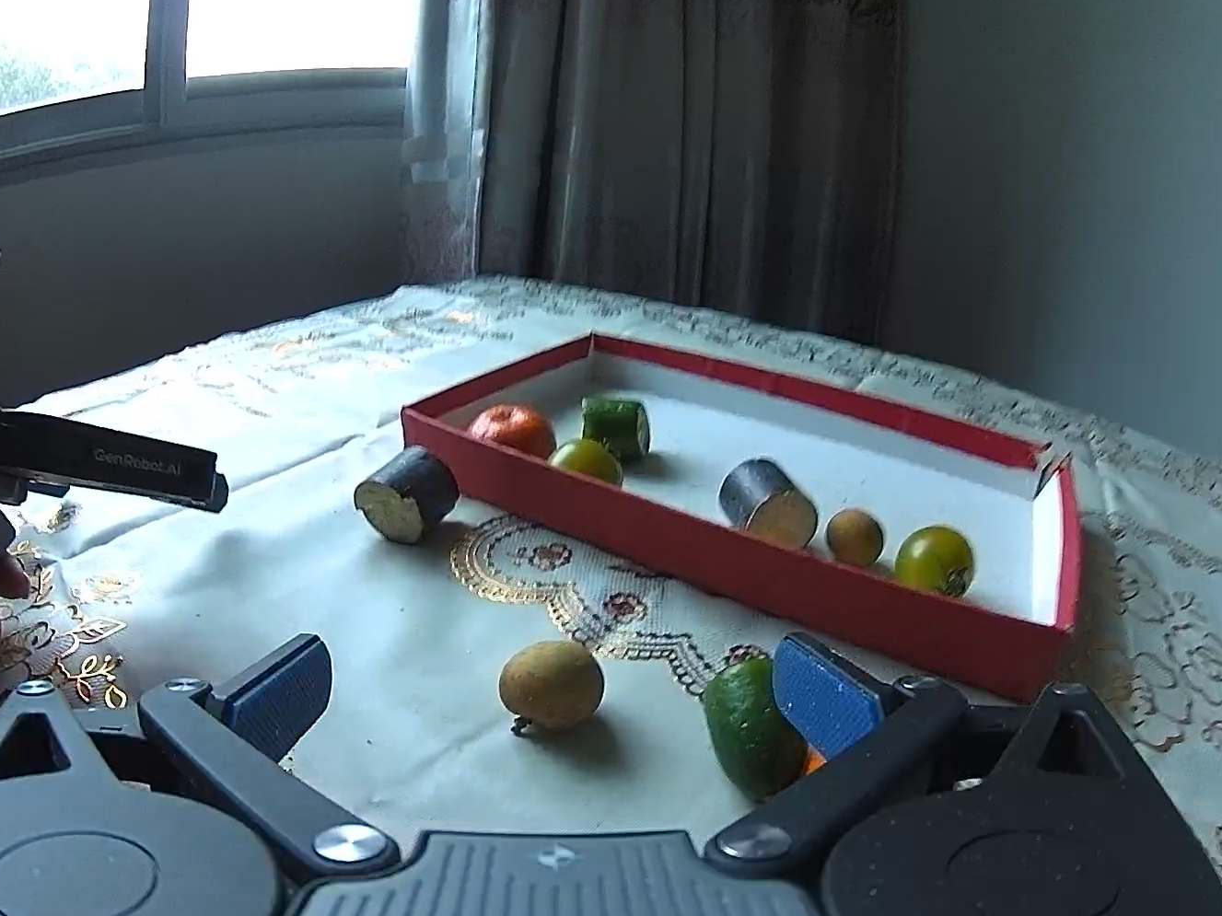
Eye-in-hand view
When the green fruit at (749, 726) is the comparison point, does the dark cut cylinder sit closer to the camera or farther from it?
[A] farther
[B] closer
A
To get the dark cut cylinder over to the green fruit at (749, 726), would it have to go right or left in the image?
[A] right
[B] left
A
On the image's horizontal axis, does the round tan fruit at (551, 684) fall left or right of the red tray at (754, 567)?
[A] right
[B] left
B
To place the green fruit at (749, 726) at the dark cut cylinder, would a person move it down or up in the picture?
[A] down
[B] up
B
